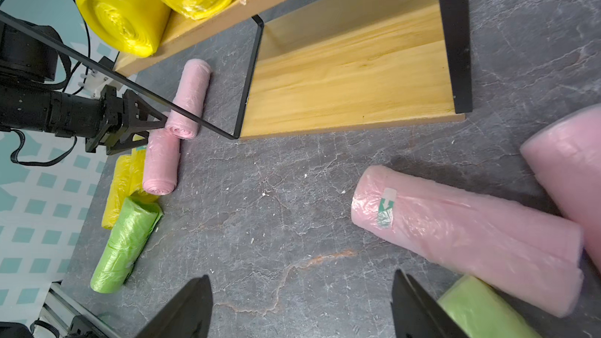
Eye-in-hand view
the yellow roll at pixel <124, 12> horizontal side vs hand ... left
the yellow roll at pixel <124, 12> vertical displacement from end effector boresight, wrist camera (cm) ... 9.4 up
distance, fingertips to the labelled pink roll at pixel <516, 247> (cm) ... 13.2
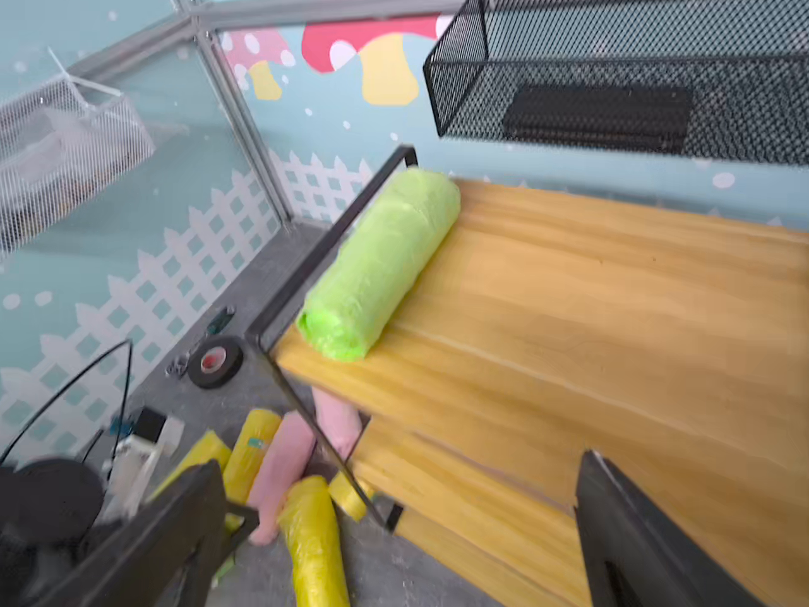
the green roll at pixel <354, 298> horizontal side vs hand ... left
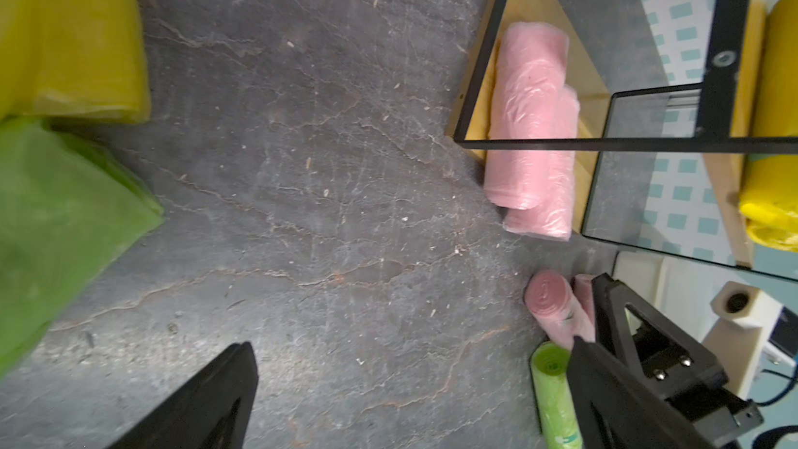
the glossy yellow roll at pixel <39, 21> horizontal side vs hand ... left
